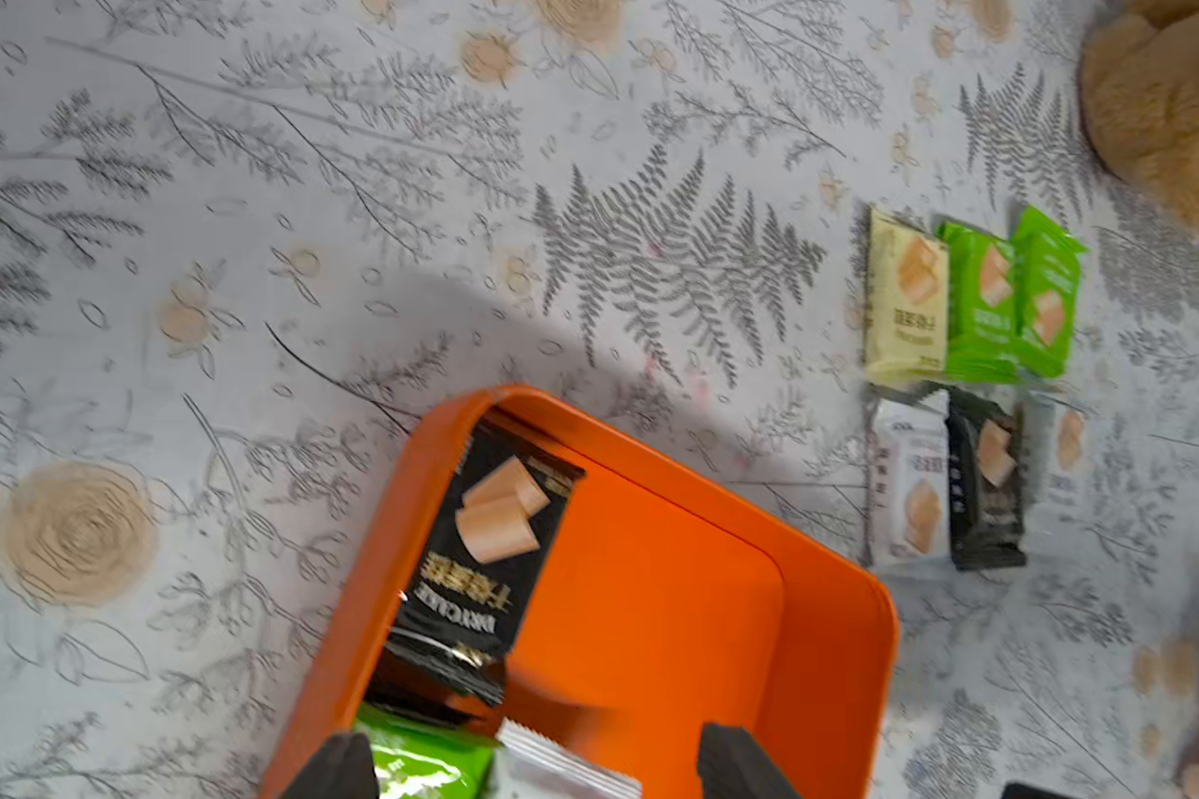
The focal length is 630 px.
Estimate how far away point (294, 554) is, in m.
0.211
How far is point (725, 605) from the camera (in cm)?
27.5
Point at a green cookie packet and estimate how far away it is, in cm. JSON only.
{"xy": [982, 296], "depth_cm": 34.3}
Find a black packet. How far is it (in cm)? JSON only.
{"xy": [461, 611], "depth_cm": 19.7}
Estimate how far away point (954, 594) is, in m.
0.339
